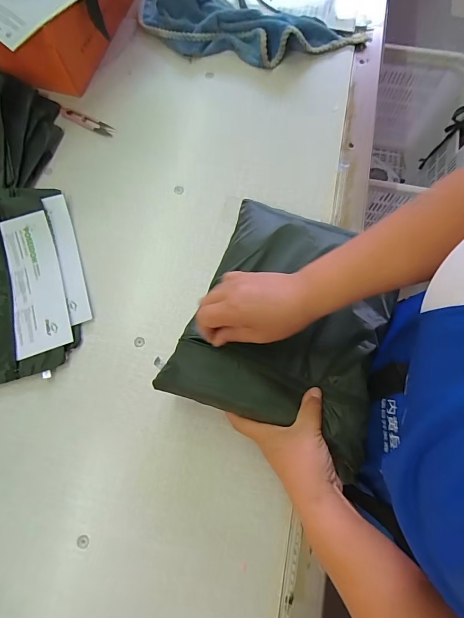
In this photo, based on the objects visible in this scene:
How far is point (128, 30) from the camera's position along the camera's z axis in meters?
0.627

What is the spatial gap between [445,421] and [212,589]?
362 mm

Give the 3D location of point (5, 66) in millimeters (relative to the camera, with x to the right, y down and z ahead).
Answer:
(-379, -407, 571)

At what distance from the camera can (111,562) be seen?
1.320 ft

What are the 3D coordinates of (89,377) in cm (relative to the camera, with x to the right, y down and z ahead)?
(-19.3, 9.2, 46.1)

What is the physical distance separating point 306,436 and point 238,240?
26.4 cm

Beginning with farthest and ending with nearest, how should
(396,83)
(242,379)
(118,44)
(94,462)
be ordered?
(396,83) > (118,44) > (94,462) > (242,379)

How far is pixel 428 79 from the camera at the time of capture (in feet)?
4.439

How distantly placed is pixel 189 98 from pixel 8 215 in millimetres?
347

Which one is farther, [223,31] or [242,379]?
[223,31]

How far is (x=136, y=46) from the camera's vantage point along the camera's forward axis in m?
0.608

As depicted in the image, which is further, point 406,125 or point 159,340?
point 406,125

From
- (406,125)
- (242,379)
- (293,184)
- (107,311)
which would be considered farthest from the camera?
(406,125)

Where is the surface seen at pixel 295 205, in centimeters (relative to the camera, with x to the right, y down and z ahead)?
(9.8, -16.1, 52.8)

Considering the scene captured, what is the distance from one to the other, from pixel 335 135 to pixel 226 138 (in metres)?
0.185

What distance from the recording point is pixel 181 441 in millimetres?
432

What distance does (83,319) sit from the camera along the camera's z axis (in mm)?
481

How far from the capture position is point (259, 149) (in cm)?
56.2

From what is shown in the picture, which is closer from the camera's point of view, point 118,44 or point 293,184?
point 293,184

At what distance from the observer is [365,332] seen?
0.395m

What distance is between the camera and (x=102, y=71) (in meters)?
0.620

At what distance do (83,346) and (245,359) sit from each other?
0.240m

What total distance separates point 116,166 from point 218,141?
17.3 centimetres
